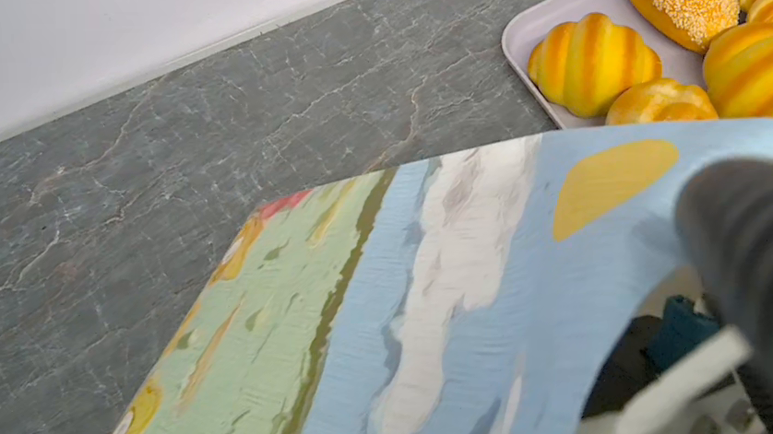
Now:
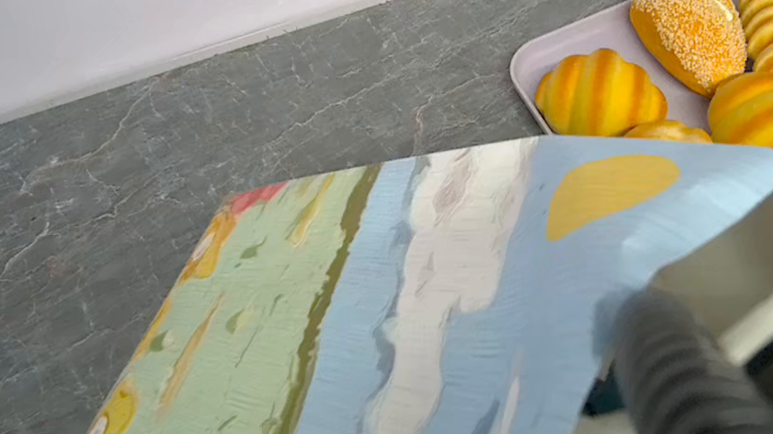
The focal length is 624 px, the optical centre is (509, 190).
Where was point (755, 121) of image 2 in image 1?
[751, 71]
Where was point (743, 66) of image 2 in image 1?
[735, 19]
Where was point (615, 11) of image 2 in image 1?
out of view
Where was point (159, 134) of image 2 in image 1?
[160, 137]
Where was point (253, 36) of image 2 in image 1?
[246, 33]
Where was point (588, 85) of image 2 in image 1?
[579, 51]
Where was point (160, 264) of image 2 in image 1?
[168, 263]
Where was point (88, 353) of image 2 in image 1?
[104, 353]
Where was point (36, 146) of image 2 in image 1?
[42, 157]
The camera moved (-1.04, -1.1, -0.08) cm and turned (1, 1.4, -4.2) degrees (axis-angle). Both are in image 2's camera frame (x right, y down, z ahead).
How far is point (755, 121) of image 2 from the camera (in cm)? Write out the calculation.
Same point in image 1: (751, 71)
Lens distortion: small, but non-square pixels can throw off triangulation
Estimated depth ~ 39.9 cm
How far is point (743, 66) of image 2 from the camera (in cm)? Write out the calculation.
Same point in image 1: (735, 19)
Lens distortion: small, but non-square pixels can throw off triangulation
Estimated depth ~ 45.5 cm
